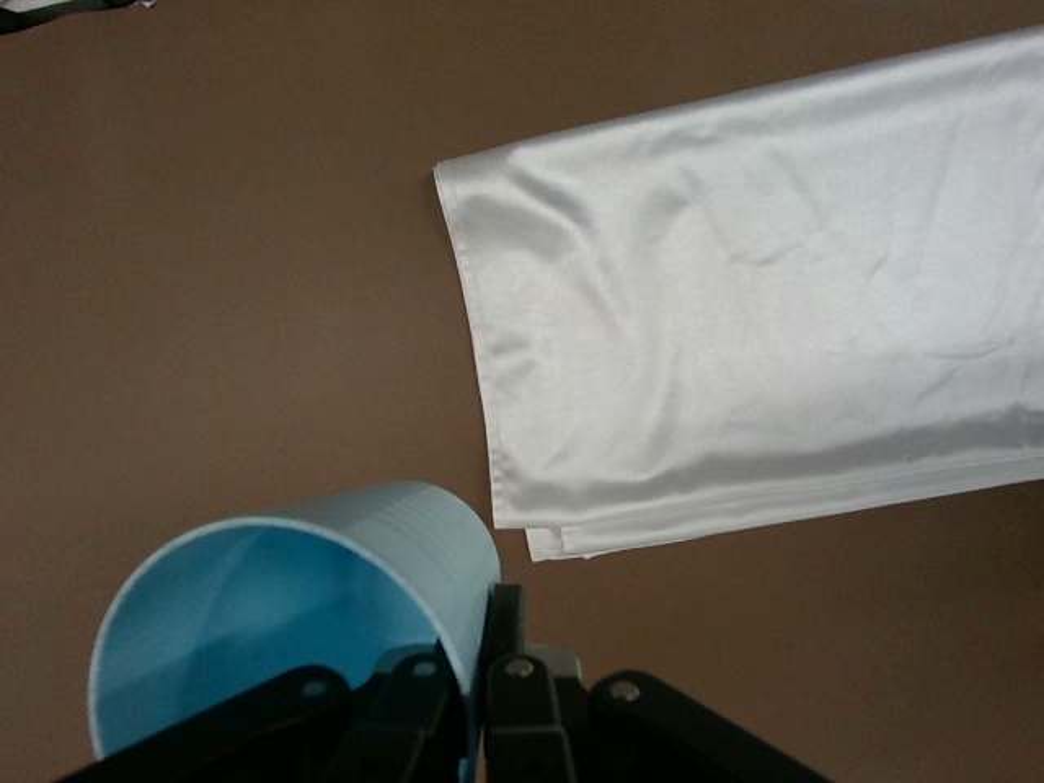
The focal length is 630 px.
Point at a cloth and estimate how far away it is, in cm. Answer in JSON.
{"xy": [756, 309], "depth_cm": 52.2}
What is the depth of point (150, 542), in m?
0.58
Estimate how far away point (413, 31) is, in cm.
53.2
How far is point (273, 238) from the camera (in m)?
0.55
